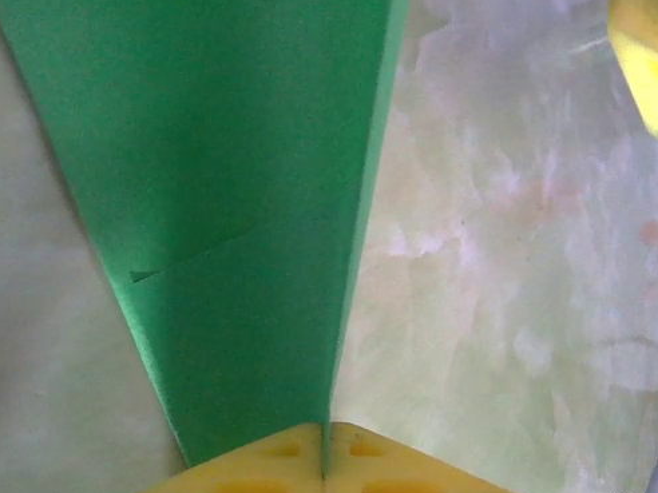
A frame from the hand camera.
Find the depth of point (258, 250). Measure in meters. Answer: 0.099 m.
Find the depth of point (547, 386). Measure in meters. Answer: 0.180 m.
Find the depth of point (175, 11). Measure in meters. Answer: 0.091 m.
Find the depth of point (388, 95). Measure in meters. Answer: 0.129 m.
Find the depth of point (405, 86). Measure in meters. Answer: 0.136 m.
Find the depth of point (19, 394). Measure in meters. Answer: 0.071 m.
